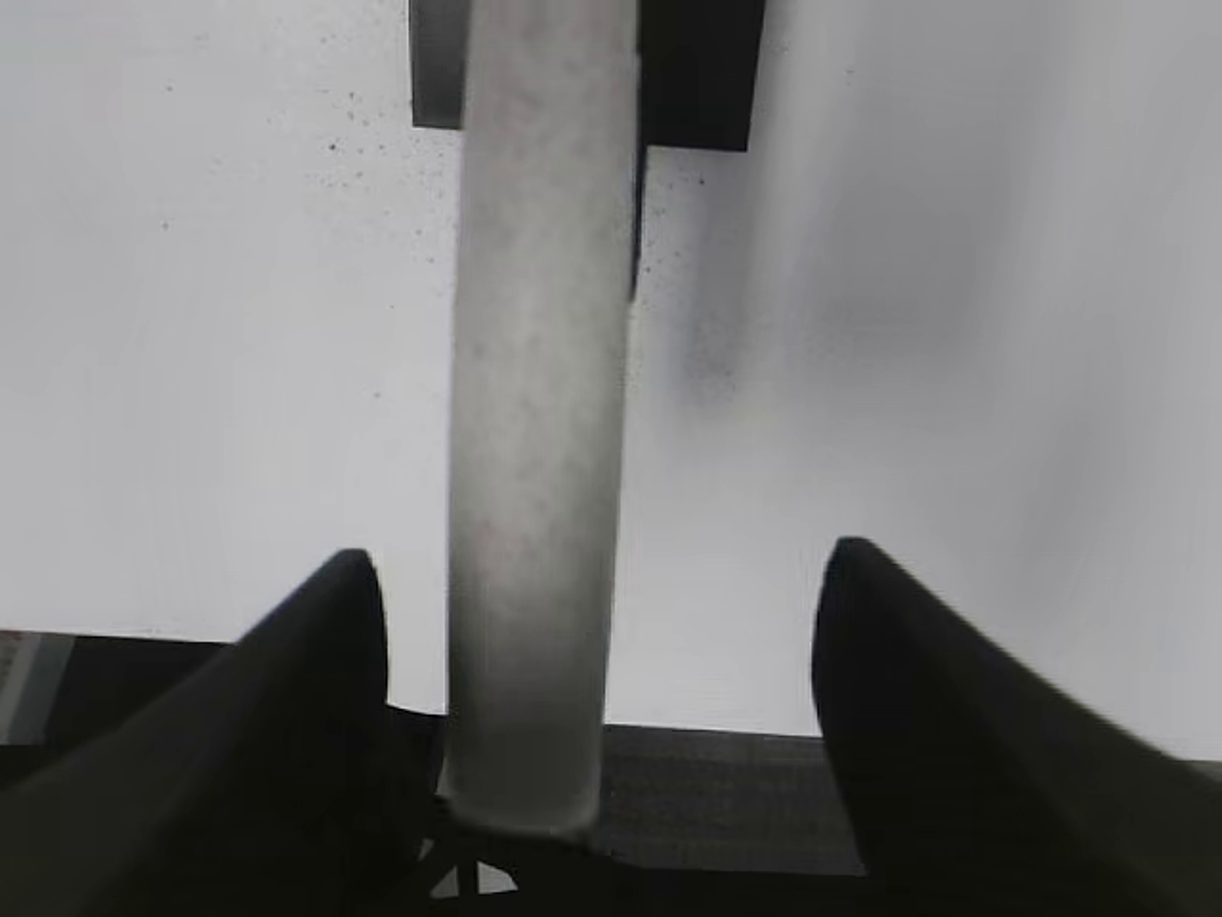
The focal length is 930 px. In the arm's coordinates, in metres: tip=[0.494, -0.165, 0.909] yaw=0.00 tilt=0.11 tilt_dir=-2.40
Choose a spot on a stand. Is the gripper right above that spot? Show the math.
Stand: at (699, 77)
Spot straight below the gripper: (605, 620)
Error right in the picture ≈ 0.013 m
Error up in the picture ≈ 0.049 m
Picture right, in the arm's axes = (cos(yaw), sin(yaw)) = (cos(0.00), sin(0.00)) = (1.000, 0.000)
Picture up, in the arm's axes = (-sin(yaw), cos(yaw)) = (0.000, 1.000)
Move = error right * picture right + error up * picture up = 0.013 * (1.000, 0.000) + 0.049 * (0.000, 1.000) = (0.013, 0.049) m
New position = tip + move = (0.494, -0.165) + (0.013, 0.049) = (0.507, -0.116) m
Distance to move = sqrt(0.013^2 + 0.049^2) = 0.051 m
Lined up (within 0.02 m)? 0.051 >= 0.02, so no
